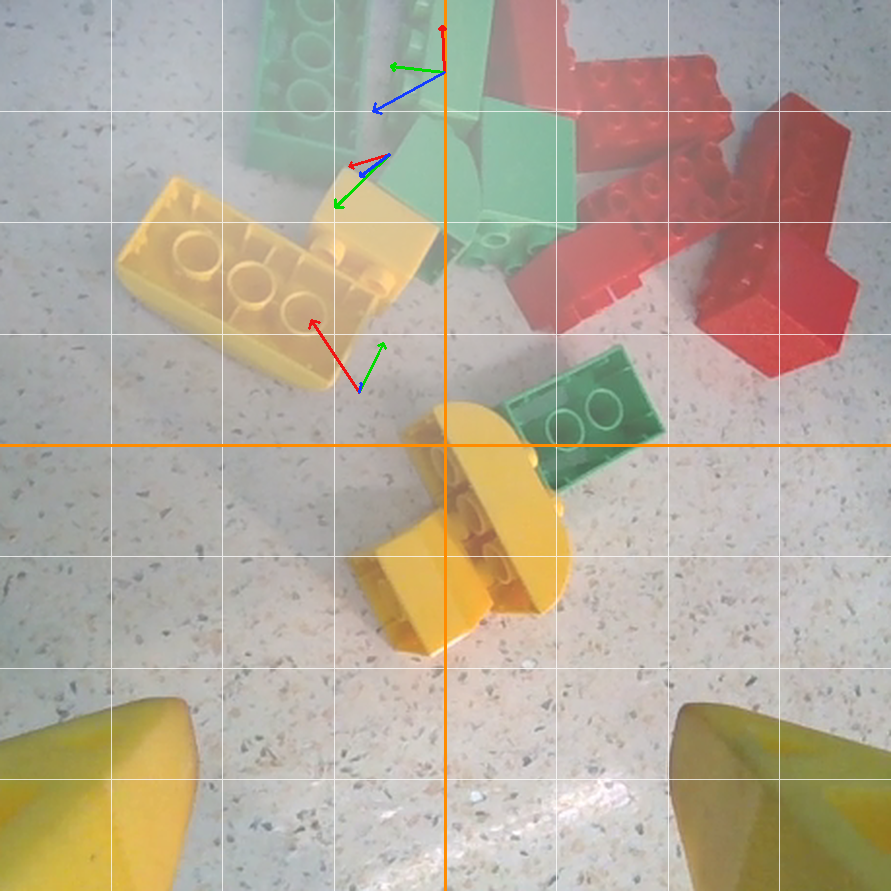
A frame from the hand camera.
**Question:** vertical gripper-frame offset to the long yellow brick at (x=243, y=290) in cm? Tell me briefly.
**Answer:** 2.2 centimetres up.

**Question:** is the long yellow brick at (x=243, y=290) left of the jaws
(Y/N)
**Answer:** Y

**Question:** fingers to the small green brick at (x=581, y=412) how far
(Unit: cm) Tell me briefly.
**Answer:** 15.4 centimetres from the fingertips.

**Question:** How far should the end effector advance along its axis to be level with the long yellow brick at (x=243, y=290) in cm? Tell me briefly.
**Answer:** 13.7 centimetres in the pointing direction.

